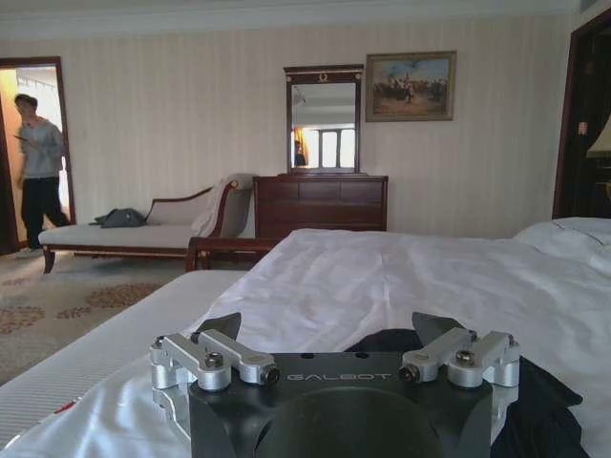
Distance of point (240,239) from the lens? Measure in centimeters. 182.1 centimeters
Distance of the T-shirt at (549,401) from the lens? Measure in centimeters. 37.1 centimeters
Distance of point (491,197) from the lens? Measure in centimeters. 344.0 centimeters
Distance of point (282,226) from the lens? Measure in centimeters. 324.8 centimeters
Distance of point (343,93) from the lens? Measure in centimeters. 342.2 centimeters
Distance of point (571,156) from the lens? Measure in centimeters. 316.2 centimeters
